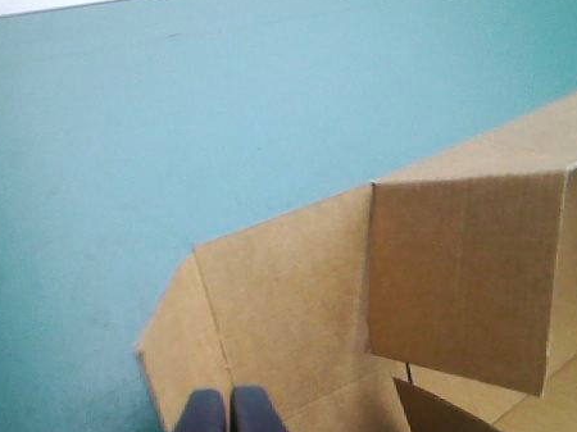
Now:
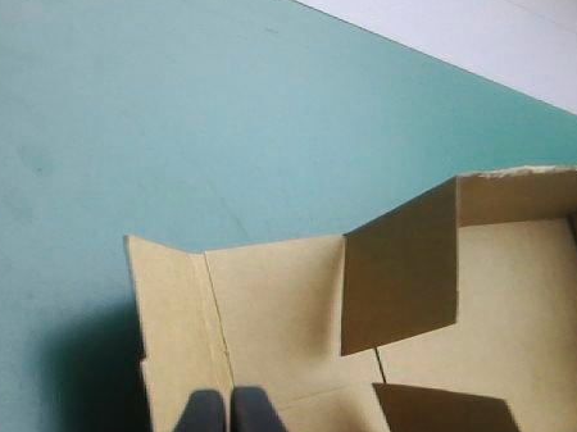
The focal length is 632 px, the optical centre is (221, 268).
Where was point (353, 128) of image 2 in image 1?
[298, 79]
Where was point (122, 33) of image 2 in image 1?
[35, 100]
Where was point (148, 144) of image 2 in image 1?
[89, 198]
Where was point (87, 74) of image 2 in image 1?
[14, 157]
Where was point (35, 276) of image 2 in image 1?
[19, 372]
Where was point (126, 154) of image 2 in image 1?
[71, 218]
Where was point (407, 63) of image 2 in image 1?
out of view
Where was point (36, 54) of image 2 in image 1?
out of view
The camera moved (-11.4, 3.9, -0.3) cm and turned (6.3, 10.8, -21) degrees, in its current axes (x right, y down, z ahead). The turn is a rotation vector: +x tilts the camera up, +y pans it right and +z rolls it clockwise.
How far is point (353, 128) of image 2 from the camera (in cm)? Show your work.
Match in image 1: (298, 79)
Lens distortion: small
Corrected for the turn = (298, 79) rotated by (-6.3, -10.8, 21) degrees = (228, 170)
Shift in x = 228 − 353 = -125 px
Pixels from centre = 228 − 221 = 7 px
Depth = (focal length × move right − pixels from centre × move ahead) / shift = (632 × (-11.4) − 7 × (-0.3)) / (-125) = (-7204.8 − (-2.1)) / (-125) = -7202.7 / (-125) = 57.6 cm
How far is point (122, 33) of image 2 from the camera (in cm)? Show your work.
Match in image 1: (35, 100)
Lens distortion: small
Corrected for the turn = (35, 100) rotated by (-6.3, -10.8, 21) degrees = (-28, 84)
Shift in x = -28 − 122 = -150 px
Pixels from centre = -28 − 221 = -249 px
Depth = (focal length × move right − pixels from centre × move ahead) / shift = (632 × (-11.4) − (-249) × (-0.3)) / (-150) = (-7204.8 − 74.7) / (-150) = -7279.5 / (-150) = 48.5 cm
